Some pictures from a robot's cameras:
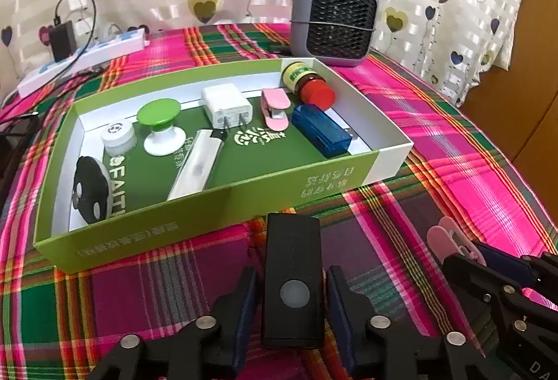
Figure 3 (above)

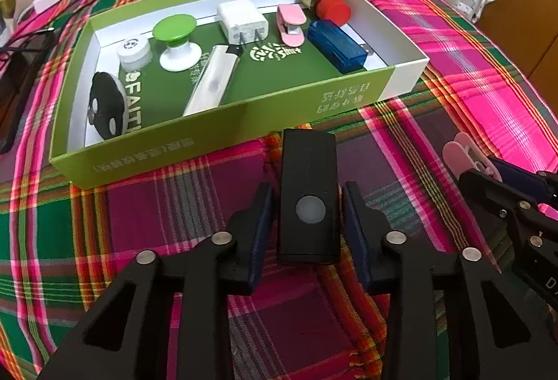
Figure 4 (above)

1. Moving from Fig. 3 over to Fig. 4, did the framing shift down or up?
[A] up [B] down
B
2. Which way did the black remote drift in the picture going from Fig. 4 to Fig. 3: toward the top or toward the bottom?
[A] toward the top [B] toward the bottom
B
